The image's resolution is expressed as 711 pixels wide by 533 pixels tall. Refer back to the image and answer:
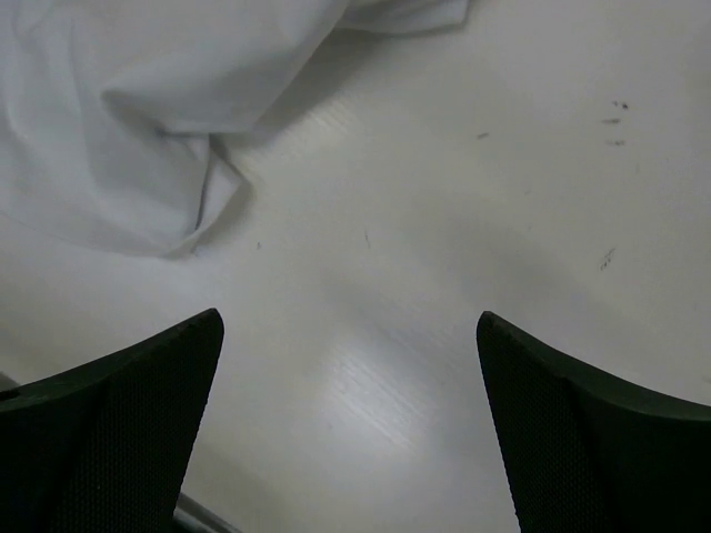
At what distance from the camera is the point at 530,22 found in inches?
10.21

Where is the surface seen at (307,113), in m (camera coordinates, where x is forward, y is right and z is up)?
(0.273, -0.037, 0.094)

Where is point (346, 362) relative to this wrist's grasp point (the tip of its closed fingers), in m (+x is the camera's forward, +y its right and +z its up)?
(0.160, -0.008, -0.051)

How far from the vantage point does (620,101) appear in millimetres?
268

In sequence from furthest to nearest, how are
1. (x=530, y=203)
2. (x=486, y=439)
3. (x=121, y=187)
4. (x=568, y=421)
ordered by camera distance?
(x=486, y=439)
(x=530, y=203)
(x=121, y=187)
(x=568, y=421)

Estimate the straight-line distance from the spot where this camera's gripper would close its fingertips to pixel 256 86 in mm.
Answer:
134

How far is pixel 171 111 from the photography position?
0.217 metres

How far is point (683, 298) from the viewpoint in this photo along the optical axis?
0.295 meters

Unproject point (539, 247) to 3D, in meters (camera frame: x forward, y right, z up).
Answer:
(0.289, 0.116, 0.011)

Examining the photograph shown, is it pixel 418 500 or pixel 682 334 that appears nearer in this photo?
pixel 682 334

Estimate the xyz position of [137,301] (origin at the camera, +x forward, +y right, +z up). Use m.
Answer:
(0.302, -0.159, -0.027)

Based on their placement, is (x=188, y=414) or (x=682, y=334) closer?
(x=188, y=414)

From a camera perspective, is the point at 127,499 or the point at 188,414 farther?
the point at 188,414

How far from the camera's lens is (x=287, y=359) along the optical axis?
30.9 centimetres

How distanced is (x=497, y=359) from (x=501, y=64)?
210 mm

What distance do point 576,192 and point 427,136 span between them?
0.104 m

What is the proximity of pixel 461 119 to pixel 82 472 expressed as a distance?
258 millimetres

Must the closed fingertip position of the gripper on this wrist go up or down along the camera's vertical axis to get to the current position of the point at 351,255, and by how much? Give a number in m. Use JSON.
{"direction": "up", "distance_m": 0.024}

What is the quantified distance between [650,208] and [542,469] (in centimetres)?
25.4

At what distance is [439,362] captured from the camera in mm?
308

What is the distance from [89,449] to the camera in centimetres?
7.8

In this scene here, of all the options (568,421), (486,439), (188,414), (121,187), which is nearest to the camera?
(568,421)

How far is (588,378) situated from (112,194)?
28.3 cm

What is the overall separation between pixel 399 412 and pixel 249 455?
0.118 meters

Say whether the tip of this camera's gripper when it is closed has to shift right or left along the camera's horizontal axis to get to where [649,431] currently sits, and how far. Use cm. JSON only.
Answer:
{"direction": "right", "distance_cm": 4.4}

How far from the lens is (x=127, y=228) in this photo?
0.276 meters

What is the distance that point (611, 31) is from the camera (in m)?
0.260
